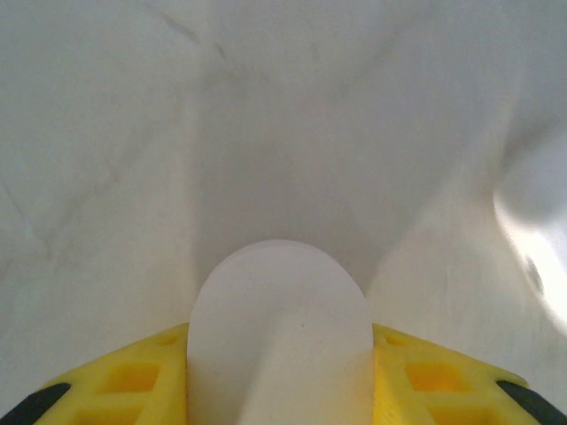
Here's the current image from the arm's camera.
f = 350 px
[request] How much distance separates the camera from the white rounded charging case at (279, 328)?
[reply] 7.0 centimetres
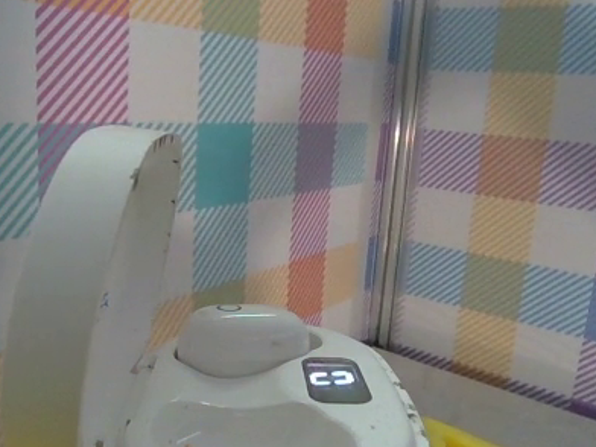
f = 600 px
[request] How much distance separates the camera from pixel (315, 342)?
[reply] 9.8 centimetres
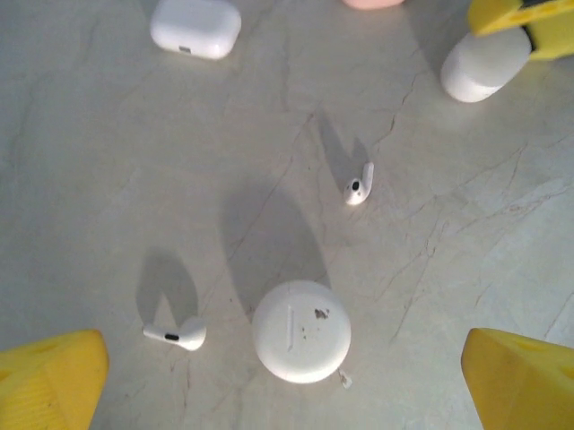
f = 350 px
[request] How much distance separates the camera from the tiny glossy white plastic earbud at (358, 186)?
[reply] 20.3 centimetres
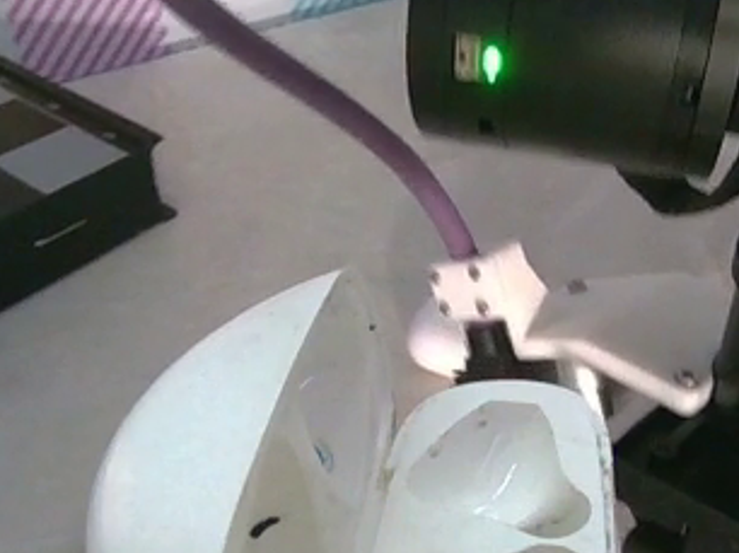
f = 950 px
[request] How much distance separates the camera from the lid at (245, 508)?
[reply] 6.2 centimetres
